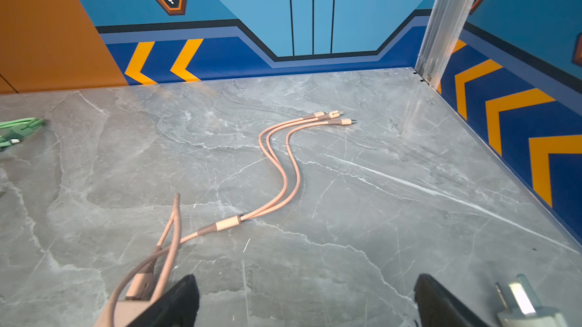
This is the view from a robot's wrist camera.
the white plug at 530,319 distance (gripper tips) (centimeters): 14
